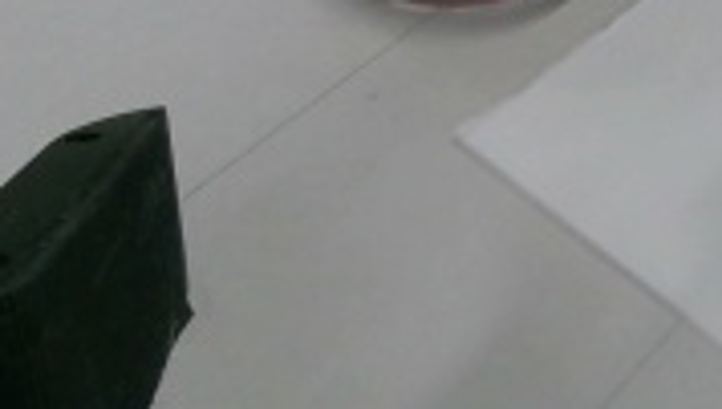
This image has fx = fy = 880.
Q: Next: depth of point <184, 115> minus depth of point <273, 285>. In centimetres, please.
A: ~2.7 centimetres
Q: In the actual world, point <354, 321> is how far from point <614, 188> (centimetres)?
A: ~6.2 centimetres
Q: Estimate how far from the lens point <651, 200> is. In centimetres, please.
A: ~18.1 centimetres
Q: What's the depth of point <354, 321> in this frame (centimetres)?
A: ~17.0 centimetres
